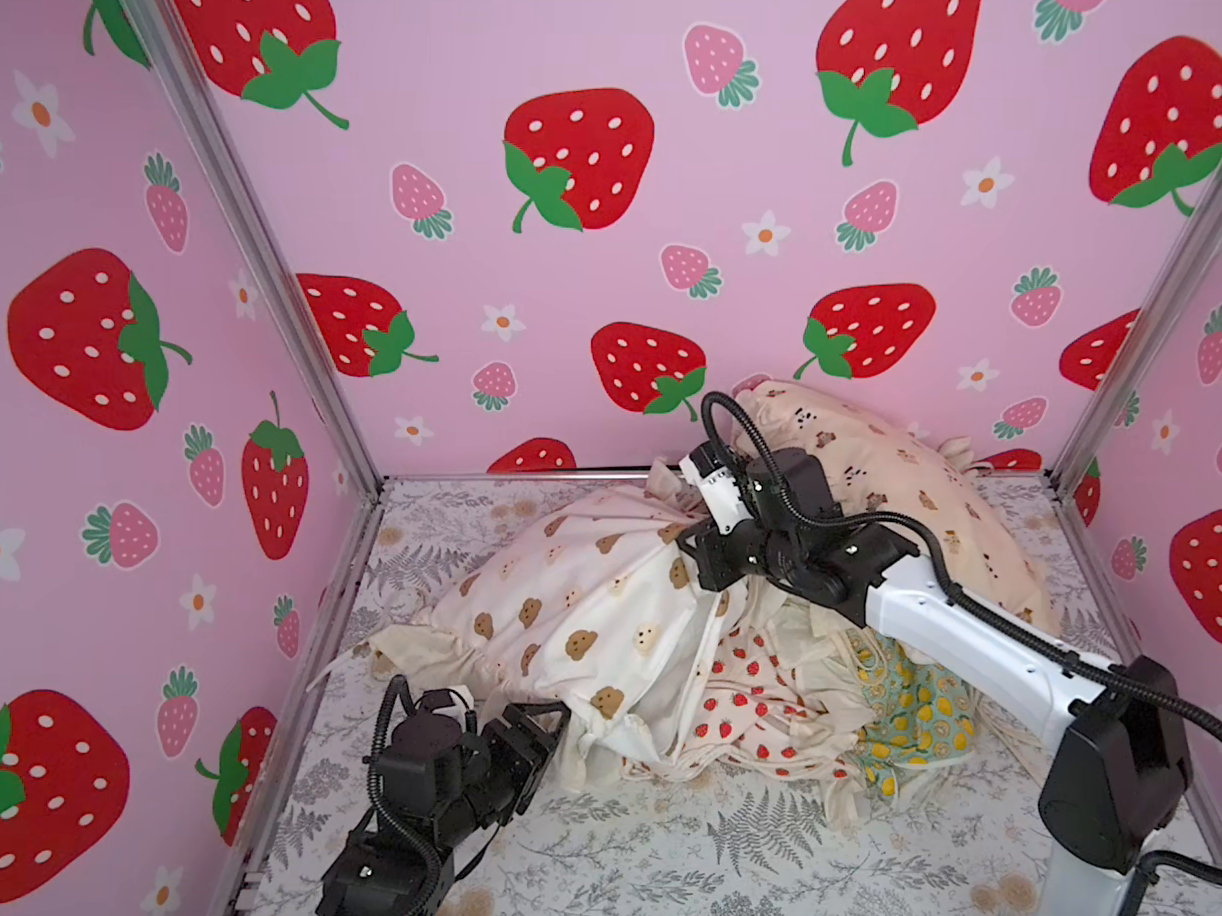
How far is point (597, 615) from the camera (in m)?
0.81
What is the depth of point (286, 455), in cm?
102.5
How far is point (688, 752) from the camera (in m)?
0.86
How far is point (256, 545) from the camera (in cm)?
95.7
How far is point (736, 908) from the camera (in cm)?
81.7
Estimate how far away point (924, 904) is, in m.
0.82
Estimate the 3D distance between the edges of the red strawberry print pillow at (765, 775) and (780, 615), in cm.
19.7
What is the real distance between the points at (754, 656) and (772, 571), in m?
0.24
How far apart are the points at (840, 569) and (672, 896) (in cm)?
45.5
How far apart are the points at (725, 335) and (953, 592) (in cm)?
65.4
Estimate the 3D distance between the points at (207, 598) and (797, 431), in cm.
77.0
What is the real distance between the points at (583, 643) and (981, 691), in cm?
41.9
